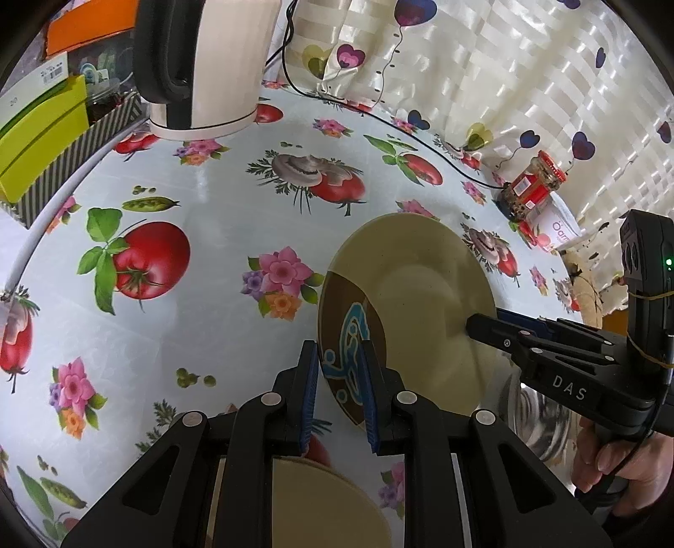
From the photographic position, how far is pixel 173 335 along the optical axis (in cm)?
13.9

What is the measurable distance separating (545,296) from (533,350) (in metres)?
0.305

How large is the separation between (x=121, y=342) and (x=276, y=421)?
132 millimetres

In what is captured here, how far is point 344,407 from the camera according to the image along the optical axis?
115 millimetres

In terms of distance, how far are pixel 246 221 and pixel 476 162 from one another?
0.473 metres

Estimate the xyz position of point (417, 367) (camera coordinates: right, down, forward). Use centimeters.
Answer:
(5.0, 5.2, 14.8)

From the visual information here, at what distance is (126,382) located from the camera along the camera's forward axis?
0.114 meters

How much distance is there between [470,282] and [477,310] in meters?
0.023

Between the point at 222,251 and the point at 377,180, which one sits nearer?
the point at 222,251

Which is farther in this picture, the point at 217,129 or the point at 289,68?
the point at 289,68

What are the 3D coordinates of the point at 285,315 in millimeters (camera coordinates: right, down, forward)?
(-33, 22, 171)

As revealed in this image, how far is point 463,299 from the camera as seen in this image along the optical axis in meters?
0.177

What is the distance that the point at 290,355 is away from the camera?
15.9 centimetres

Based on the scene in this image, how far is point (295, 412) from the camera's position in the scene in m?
0.074

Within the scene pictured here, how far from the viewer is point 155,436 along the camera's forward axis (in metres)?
0.106

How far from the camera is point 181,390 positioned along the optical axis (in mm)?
126

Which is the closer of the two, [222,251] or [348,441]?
[348,441]

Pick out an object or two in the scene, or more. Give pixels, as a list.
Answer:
- white tub [563,230]
- black-and-white striped box [84,143]
- thin black cord [421,143]
- black handle [181,52]
